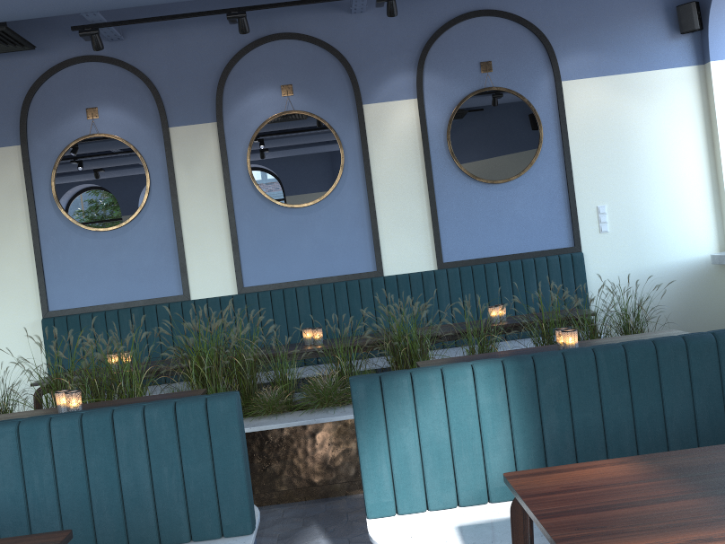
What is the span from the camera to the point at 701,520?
167 cm

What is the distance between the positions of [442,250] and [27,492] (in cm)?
481

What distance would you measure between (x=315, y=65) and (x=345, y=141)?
714 millimetres

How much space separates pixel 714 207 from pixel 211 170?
4.51 meters

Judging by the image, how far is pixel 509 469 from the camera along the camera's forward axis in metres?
2.83

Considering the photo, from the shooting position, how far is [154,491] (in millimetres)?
2790

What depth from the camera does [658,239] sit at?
716cm

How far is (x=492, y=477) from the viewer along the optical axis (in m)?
2.83

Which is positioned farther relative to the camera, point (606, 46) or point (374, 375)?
point (606, 46)

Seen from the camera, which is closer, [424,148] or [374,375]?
[374,375]

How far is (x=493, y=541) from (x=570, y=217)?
5034 mm

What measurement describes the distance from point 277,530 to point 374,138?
3.87m

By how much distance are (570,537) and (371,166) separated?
18.4 ft

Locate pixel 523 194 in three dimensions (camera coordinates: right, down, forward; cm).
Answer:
(144, -69, 710)

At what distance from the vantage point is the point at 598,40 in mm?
7098

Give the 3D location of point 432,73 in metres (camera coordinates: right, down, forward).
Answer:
(0.62, -1.76, 7.05)

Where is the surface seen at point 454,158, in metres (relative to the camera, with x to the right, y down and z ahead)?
(0.81, -1.01, 7.05)

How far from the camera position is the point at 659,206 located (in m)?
7.15

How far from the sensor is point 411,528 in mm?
2688

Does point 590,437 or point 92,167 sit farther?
point 92,167

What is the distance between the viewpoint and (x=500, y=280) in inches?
277
